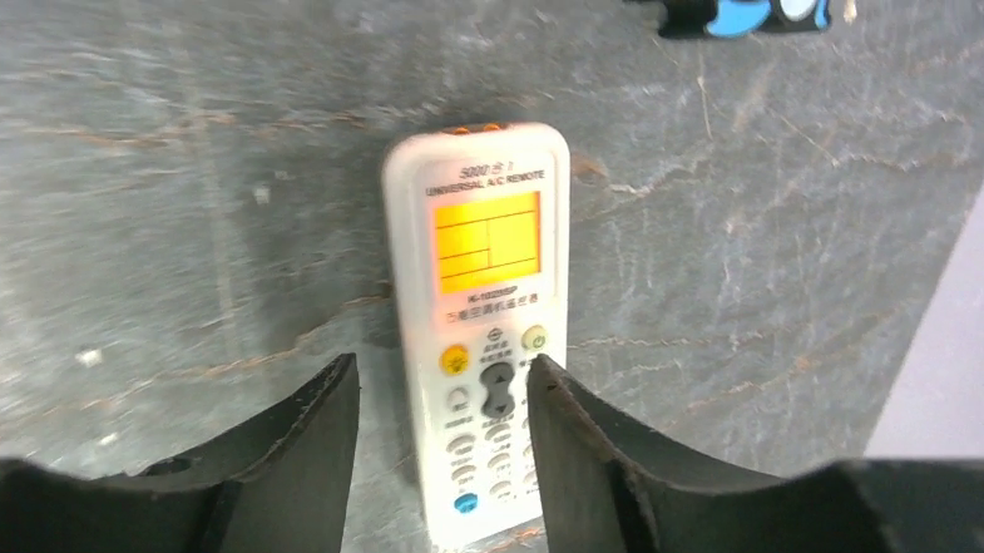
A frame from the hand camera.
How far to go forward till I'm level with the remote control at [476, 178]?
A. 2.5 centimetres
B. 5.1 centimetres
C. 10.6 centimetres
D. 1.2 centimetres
A

